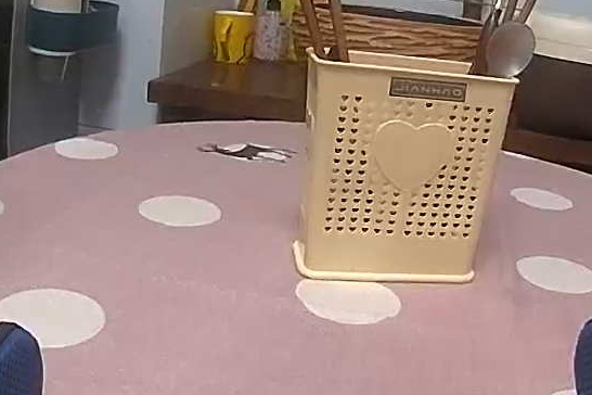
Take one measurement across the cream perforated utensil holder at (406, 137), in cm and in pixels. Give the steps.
Real size ≈ 13.4 cm
Edge pixels: (306, 162), (493, 176)
Size in pixels = √((493 - 306)² + (176 - 162)²) = 188 px
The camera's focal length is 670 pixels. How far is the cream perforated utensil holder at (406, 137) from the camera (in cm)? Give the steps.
Depth = focal length · real size / size in pixels = 670 · 13.4 / 188 = 47.8 cm
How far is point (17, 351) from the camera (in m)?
0.099
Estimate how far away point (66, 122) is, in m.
1.182
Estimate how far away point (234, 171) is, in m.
0.684
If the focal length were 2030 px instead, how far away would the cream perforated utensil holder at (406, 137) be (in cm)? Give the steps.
Depth = focal length · real size / size in pixels = 2030 · 13.4 / 188 = 144.7 cm
